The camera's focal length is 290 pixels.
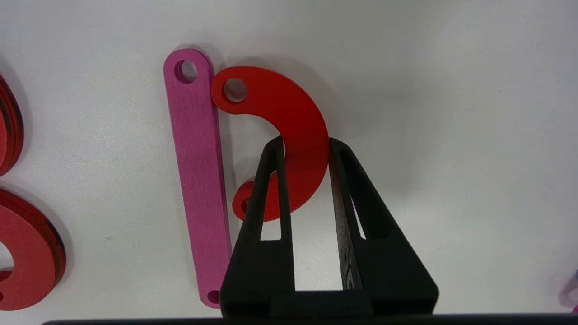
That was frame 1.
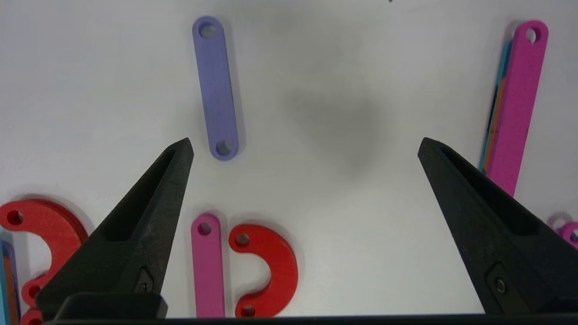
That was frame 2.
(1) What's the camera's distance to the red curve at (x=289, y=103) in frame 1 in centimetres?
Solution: Close to 11.0 cm.
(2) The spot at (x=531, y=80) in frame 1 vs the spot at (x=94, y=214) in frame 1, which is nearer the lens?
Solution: I'd say the spot at (x=531, y=80) in frame 1.
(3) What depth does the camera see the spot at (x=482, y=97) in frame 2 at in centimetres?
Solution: It's about 19.4 cm away.
